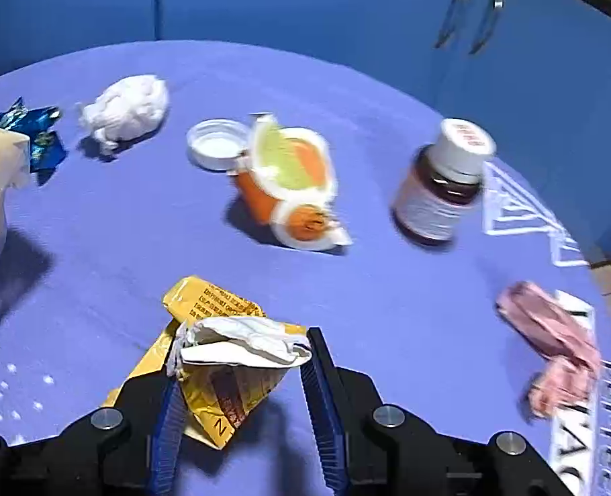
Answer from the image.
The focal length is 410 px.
The brown pill bottle at (445, 182) and the white lid at (217, 142) sit about 13.7 cm from each other.
Between the white lid at (217, 142) and the brown pill bottle at (445, 182), the one closer to the camera is the brown pill bottle.
Of the spot at pixel (52, 246) and the spot at pixel (86, 421), nearest the camera position is the spot at pixel (86, 421).
The pink crumpled paper at (552, 337) is at a depth of 19.0 cm.
